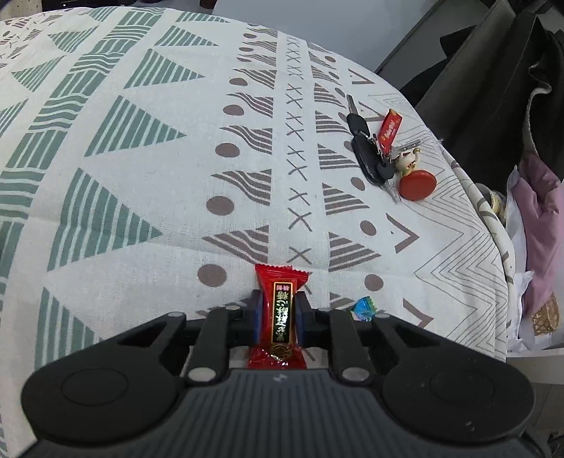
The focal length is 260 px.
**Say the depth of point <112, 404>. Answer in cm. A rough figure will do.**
4

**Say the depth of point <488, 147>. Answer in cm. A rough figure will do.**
35

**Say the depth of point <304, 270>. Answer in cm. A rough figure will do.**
17

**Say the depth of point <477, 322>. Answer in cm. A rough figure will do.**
19

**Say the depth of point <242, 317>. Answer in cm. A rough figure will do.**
11

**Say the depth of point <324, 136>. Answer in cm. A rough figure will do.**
23

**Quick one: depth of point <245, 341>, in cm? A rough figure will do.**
10

